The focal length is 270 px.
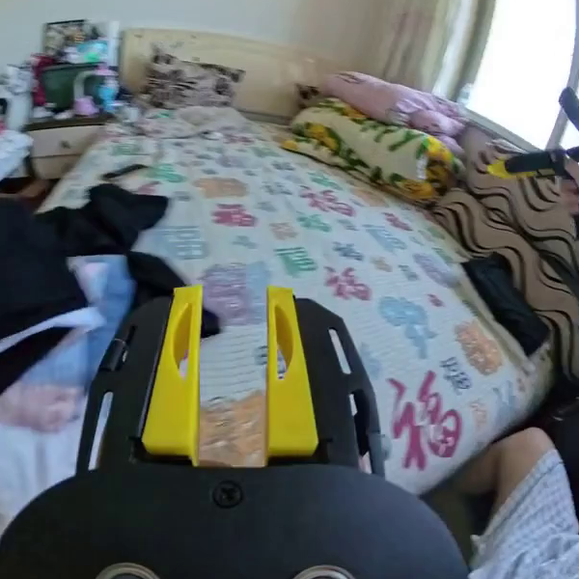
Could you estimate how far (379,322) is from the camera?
0.60 meters

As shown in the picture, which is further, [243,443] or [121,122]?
[121,122]

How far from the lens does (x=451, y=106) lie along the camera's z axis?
1.27 meters

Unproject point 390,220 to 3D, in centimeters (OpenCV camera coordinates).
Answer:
(41.9, -27.5, 106.9)

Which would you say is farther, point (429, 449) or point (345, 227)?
point (345, 227)

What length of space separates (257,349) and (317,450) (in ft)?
1.33

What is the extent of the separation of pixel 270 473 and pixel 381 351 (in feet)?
1.75

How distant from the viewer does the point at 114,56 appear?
122.0 centimetres

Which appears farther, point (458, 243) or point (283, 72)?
point (283, 72)

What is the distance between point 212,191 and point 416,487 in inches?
36.04

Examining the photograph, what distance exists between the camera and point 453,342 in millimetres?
631

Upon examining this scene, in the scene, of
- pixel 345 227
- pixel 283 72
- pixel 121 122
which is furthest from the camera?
pixel 283 72

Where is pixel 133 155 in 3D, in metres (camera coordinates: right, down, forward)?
(-0.622, -0.558, 0.912)

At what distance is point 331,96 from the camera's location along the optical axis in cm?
165.5

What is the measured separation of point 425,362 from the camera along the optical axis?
1.804 ft

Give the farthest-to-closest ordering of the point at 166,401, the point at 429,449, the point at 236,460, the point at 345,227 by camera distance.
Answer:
the point at 345,227 → the point at 429,449 → the point at 236,460 → the point at 166,401

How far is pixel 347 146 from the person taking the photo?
4.480 ft

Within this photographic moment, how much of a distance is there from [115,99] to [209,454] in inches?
80.04

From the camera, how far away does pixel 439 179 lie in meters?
1.33

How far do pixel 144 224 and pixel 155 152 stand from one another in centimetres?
65.0

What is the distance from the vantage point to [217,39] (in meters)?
1.47

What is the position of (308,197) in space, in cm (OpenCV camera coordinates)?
(7.6, -33.6, 97.3)

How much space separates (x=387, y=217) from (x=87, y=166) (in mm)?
1204
